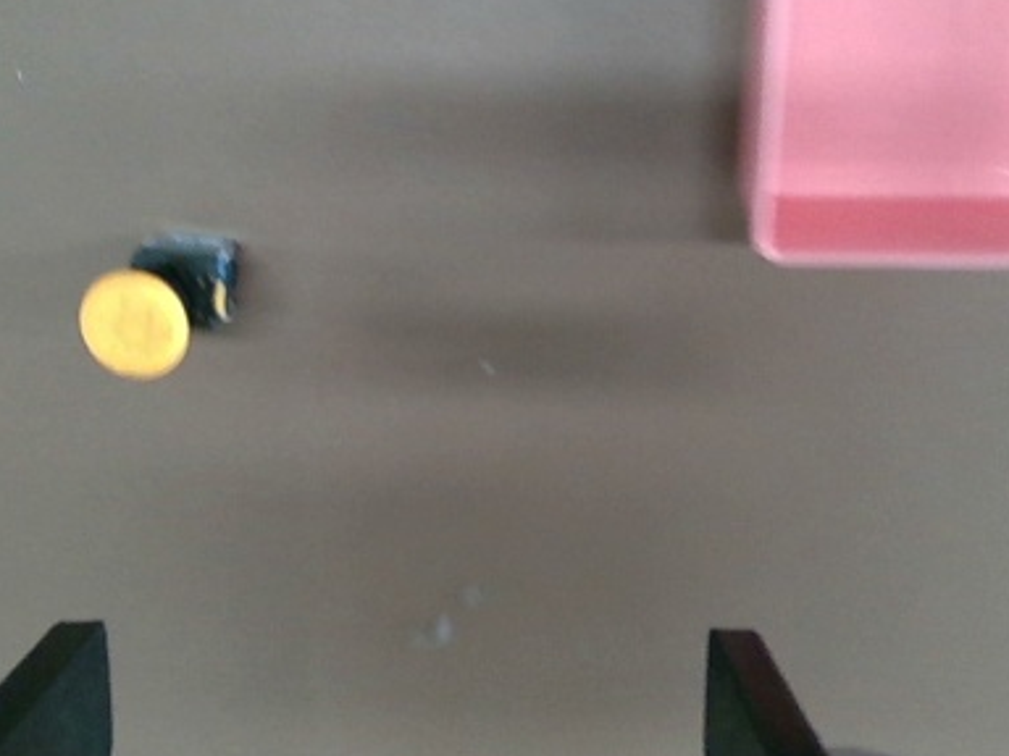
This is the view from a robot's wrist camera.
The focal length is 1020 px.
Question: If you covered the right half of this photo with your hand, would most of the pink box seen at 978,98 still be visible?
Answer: no

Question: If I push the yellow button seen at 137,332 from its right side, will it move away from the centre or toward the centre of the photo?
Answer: away from the centre

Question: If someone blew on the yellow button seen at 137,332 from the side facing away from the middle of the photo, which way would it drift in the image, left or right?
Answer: right

